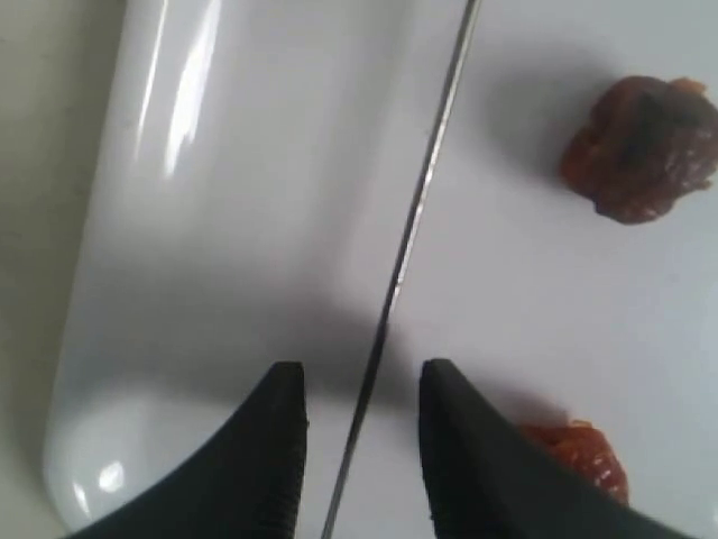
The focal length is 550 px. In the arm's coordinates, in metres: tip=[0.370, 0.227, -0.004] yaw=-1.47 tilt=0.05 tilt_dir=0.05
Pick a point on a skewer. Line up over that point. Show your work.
Skewer: at (421, 198)
Spot straight below the gripper: (363, 378)
Gap right in the image ~ 0.011 m
Gap up in the image ~ 0.043 m
Image right, in the arm's axes = (cos(yaw), sin(yaw)) = (cos(-1.47), sin(-1.47)) = (0.101, -0.995)
Image up, in the arm's axes = (-sin(yaw), cos(yaw)) = (0.995, 0.101)
Move = gap right * image right + gap up * image up = 0.011 * (0.101, -0.995) + 0.043 * (0.995, 0.101) = (0.044, -0.007) m
Goal = tip + move = (0.370, 0.227) + (0.044, -0.007) = (0.414, 0.220) m
Distance to move = sqrt(0.044**2 + (-0.007)**2) = 0.045 m
Already lined up (within 0.02 m)? 0.045 >= 0.02, so no
